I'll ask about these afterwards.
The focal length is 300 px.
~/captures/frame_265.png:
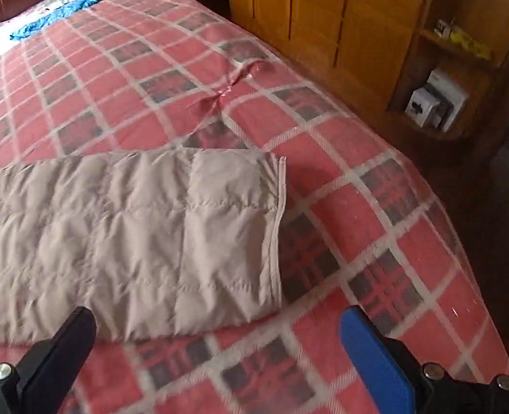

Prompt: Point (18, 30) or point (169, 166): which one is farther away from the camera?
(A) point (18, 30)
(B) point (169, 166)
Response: (A) point (18, 30)

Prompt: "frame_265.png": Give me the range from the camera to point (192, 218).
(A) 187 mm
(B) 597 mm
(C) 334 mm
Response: (A) 187 mm

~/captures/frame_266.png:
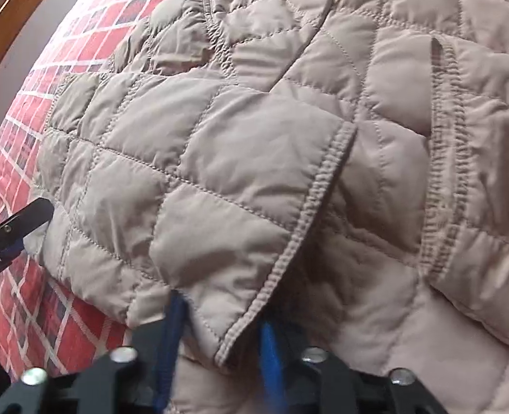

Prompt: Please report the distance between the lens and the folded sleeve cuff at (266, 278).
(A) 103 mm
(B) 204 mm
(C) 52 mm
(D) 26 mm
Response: (A) 103 mm

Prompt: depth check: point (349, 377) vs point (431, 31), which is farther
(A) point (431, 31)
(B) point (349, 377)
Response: (A) point (431, 31)

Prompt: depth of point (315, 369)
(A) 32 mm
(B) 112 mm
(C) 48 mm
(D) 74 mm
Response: (D) 74 mm

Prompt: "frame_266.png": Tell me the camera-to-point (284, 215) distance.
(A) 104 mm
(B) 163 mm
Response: (A) 104 mm

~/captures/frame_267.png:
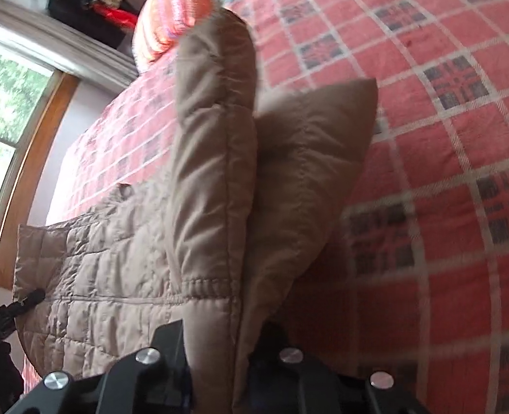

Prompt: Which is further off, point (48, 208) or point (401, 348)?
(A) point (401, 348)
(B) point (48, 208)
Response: (B) point (48, 208)

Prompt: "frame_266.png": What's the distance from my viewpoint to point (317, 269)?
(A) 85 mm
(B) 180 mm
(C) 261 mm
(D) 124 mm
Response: (D) 124 mm

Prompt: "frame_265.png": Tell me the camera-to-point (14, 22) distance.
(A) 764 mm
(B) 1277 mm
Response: (B) 1277 mm

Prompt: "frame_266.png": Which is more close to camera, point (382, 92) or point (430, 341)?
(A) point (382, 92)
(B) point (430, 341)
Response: (B) point (430, 341)

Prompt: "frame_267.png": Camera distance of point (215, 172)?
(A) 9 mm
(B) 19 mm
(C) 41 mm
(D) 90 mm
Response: (D) 90 mm

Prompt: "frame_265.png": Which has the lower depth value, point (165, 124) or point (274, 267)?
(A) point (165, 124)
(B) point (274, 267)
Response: (B) point (274, 267)

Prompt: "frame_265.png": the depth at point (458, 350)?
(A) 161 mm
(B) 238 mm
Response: (A) 161 mm

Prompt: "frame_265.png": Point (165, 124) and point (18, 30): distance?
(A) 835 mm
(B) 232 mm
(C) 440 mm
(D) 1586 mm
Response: (D) 1586 mm

